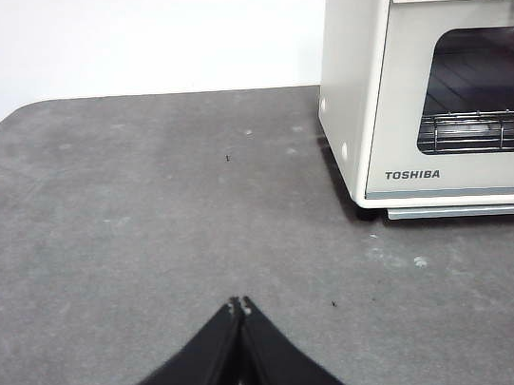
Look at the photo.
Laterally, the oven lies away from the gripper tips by thirteen centimetres right.
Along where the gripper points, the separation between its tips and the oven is twenty-two centimetres.
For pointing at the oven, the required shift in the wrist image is up.
